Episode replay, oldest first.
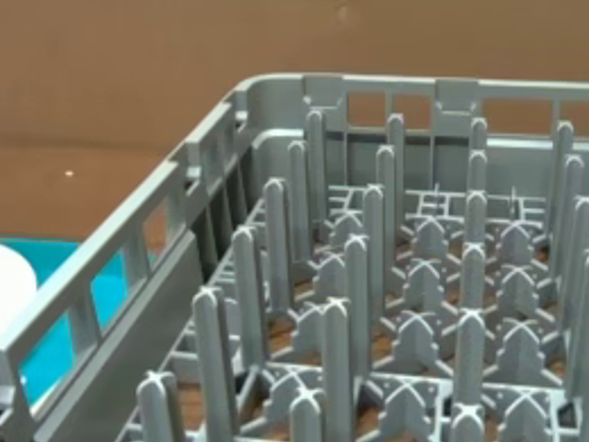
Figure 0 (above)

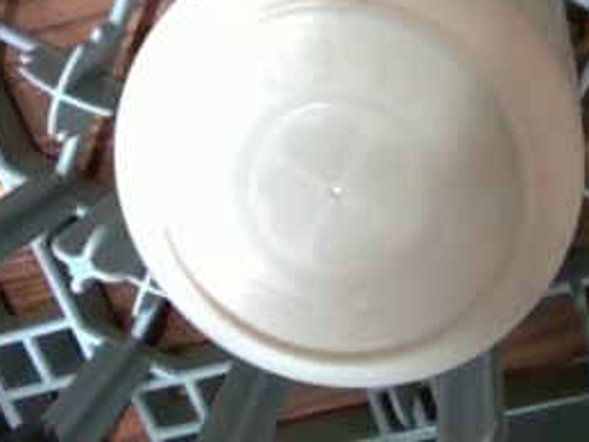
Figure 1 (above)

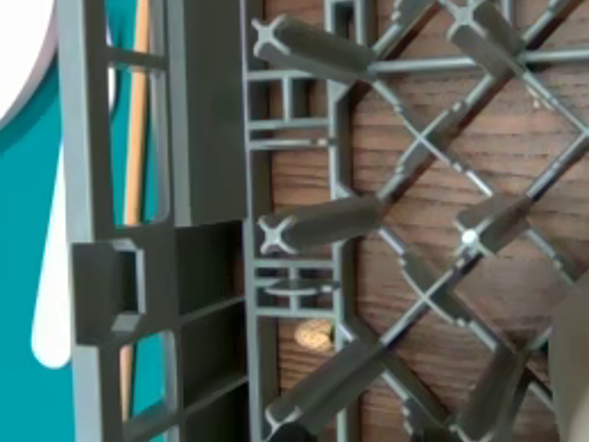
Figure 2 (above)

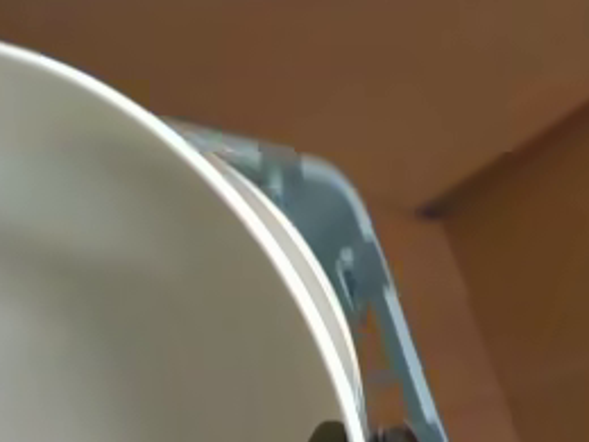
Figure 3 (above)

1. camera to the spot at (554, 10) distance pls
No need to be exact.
Relative to the camera, the spot at (554, 10) sits at a depth of 0.43 m.
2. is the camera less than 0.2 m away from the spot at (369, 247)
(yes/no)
No
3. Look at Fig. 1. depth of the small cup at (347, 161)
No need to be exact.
The z-distance from the camera to the small cup at (347, 161) is 0.08 m.
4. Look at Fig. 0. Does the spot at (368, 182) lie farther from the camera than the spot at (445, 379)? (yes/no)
Yes
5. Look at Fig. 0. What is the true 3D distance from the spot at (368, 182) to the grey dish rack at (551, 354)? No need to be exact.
Between the spot at (368, 182) and the grey dish rack at (551, 354), the distance is 0.19 m.
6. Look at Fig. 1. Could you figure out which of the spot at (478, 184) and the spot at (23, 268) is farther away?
Measured from the camera, the farther of the spot at (478, 184) and the spot at (23, 268) is the spot at (23, 268).
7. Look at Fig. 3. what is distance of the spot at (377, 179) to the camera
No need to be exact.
The distance from the camera to the spot at (377, 179) is 0.57 m.
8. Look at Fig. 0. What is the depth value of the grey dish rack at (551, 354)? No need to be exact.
In camera coordinates, the grey dish rack at (551, 354) has a depth of 0.38 m.
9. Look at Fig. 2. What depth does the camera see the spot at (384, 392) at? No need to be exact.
From where the picture was taken, the spot at (384, 392) is about 0.28 m away.
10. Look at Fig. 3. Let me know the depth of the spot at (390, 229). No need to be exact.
The spot at (390, 229) sits 0.59 m from the camera.
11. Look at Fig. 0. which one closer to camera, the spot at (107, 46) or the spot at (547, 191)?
Out of the spot at (107, 46) and the spot at (547, 191), closest to the camera is the spot at (547, 191).
